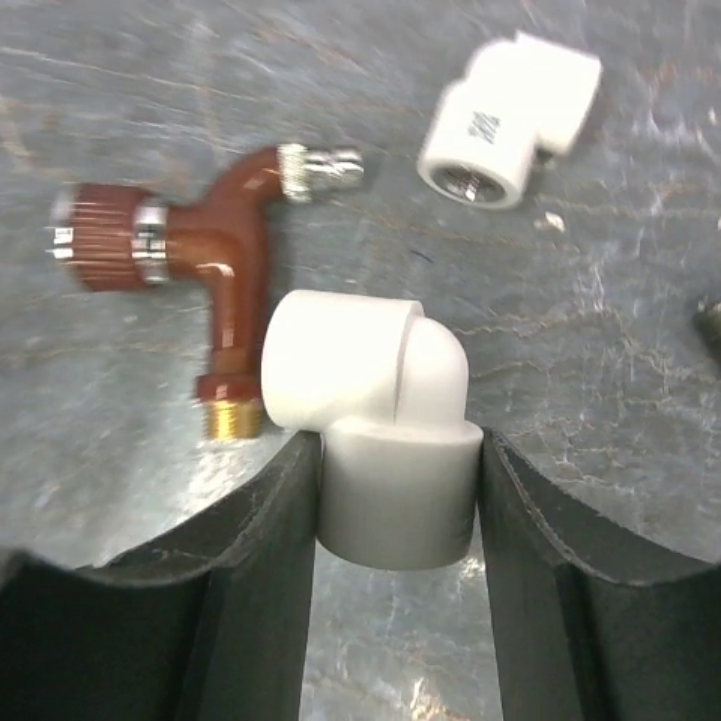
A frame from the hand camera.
- To reach the brown faucet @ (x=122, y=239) starting at the white elbow fitting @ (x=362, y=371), which would be the wrong way to move in the image, right or left?
- Right.
- If objects in the photo were listed from top to bottom, which of the white elbow fitting or the brown faucet would come later?
- The white elbow fitting.
- To place a cup beside the white elbow fitting on the side away from the brown faucet, should it go right or left of the white elbow fitting in the image?
- Right.
- In a depth visualization where nearer surfaces are drawn brighter, which would appear brighter, the white elbow fitting or the brown faucet?
- The white elbow fitting.
- Discarding the one that sits higher in the picture, which of the brown faucet or the white elbow fitting is kept?
- The white elbow fitting.
- Pulled directly away from the camera, would the white elbow fitting lead the way ahead of the brown faucet?
- No.
